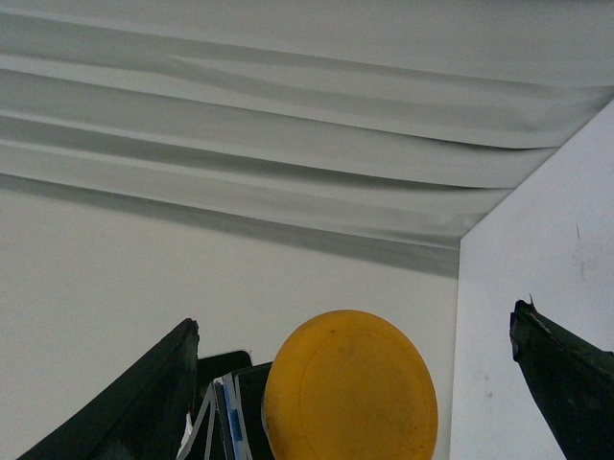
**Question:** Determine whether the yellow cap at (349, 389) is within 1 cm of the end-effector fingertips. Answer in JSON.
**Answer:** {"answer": false}

